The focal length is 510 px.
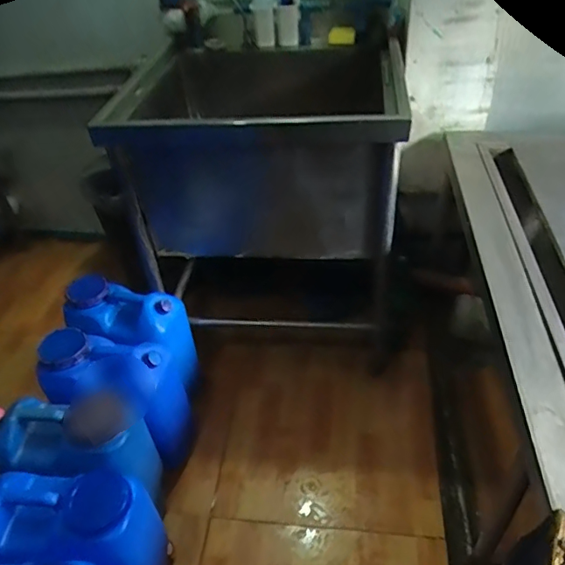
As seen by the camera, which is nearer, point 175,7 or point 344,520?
point 344,520

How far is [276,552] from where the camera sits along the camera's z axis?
136.3 centimetres

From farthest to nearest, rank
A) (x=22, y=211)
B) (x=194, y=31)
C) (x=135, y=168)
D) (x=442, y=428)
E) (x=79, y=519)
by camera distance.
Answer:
1. (x=22, y=211)
2. (x=194, y=31)
3. (x=442, y=428)
4. (x=135, y=168)
5. (x=79, y=519)

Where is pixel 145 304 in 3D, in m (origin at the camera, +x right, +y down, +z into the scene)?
(-0.393, 0.064, 1.475)

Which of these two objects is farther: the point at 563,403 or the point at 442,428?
the point at 442,428

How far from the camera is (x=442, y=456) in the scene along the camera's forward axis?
60.80 inches

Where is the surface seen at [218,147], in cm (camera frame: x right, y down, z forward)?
(-14.9, -31.3, 119.0)

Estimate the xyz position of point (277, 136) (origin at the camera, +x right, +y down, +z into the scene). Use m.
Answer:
(-0.011, -0.335, 1.181)

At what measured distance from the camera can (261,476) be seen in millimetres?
1534

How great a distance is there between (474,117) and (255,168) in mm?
839

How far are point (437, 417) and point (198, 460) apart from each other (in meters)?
0.776

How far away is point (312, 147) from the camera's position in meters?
1.213

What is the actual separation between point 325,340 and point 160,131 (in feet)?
3.140

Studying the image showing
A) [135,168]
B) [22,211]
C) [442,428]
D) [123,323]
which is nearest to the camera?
[135,168]

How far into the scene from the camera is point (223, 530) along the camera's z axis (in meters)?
1.405

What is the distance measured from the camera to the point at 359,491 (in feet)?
4.757

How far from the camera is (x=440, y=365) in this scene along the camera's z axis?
180.3 centimetres

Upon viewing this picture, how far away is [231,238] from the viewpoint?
1.500m

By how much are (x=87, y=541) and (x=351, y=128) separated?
100.0 centimetres

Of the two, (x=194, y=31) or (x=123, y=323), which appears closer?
(x=123, y=323)

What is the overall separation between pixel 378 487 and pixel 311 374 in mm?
478

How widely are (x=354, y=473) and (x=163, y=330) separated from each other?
0.690 meters

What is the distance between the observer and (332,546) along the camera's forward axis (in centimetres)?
134.7
